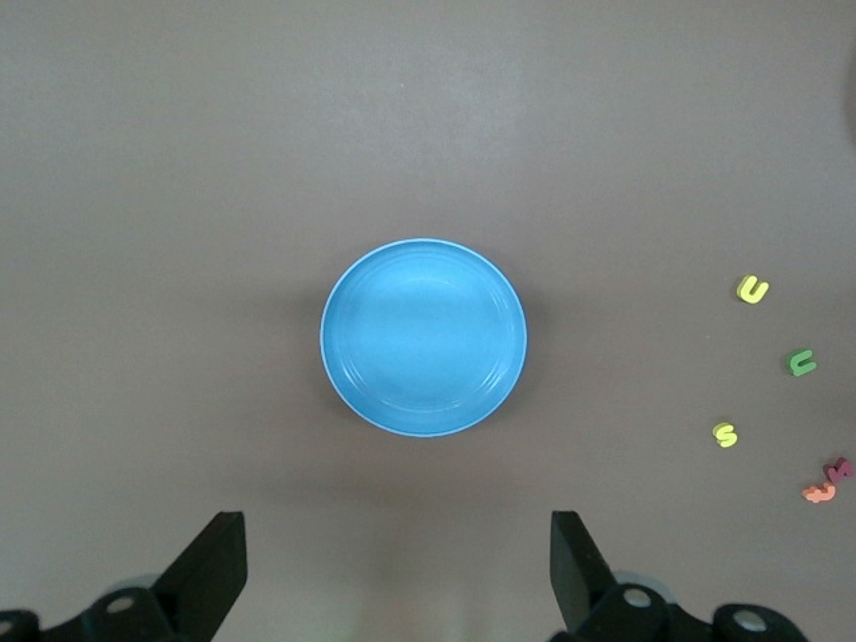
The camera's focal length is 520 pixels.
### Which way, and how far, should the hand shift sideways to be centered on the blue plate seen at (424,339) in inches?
Right by 0.1 in

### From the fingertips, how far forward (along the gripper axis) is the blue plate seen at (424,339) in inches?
13.9 in

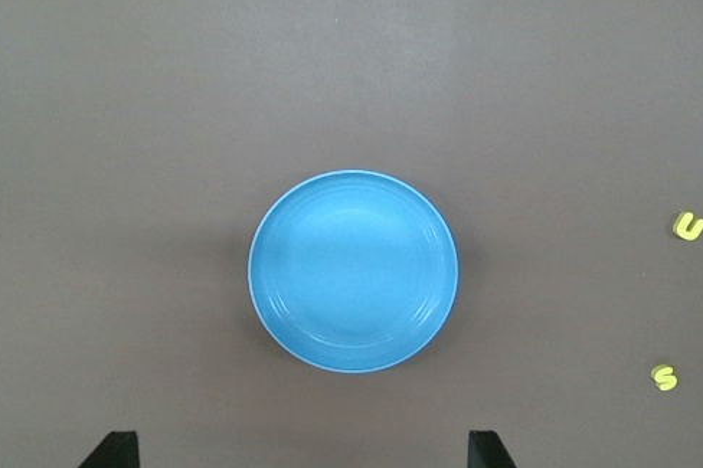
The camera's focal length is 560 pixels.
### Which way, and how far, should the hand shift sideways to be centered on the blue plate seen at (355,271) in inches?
Right by 1.0 in

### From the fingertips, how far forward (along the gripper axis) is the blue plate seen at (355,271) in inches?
15.0 in

